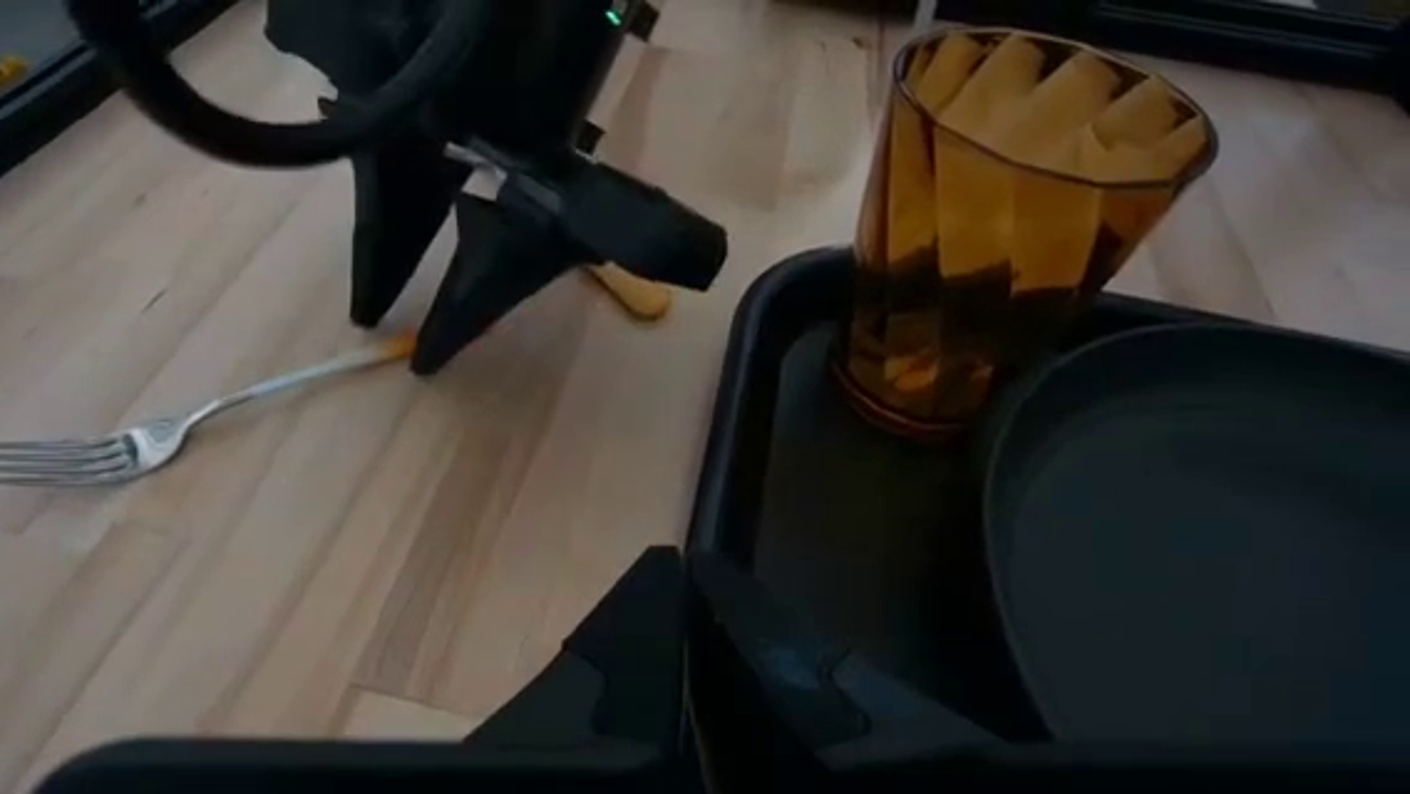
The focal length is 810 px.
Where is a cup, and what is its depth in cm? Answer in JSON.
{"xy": [1043, 147], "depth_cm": 26.4}
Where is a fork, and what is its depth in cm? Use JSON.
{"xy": [115, 457], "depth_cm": 26.4}
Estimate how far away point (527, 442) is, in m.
0.284
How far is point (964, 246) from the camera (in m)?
0.244
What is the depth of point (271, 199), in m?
0.362
